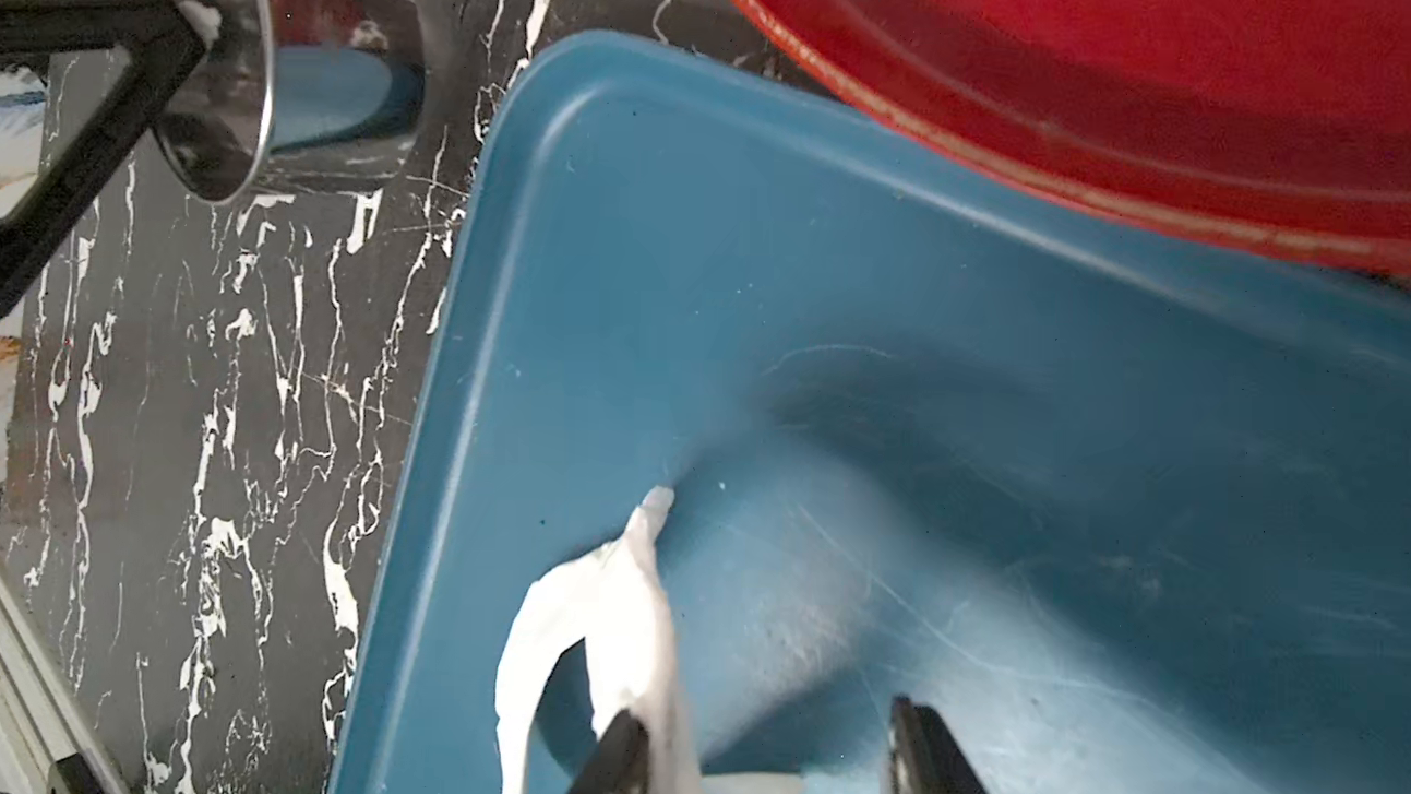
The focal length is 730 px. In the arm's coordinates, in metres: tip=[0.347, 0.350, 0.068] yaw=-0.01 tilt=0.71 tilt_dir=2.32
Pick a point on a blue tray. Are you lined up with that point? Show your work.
Blue tray: at (1365, 614)
Going straight down, the gripper lands at: (913, 624)
Gap right in the image: about 0.067 m
Gap up in the image: about 0.014 m
Image right, in the arm's axes = (cos(yaw), sin(yaw)) = (cos(-0.01), sin(-0.01)) = (1.000, -0.010)
Image up, in the arm's axes = (-sin(yaw), cos(yaw)) = (0.010, 1.000)
Move = gap right * image right + gap up * image up = 0.067 * (1.000, -0.010) + 0.014 * (0.010, 1.000) = (0.067, 0.013) m
Goal = tip + move = (0.347, 0.350) + (0.067, 0.013) = (0.414, 0.363) m
Length of the move = sqrt(0.067^2 + 0.013^2) = 0.068 m
Lined up (within 0.02 m)? 0.068 >= 0.02, so no
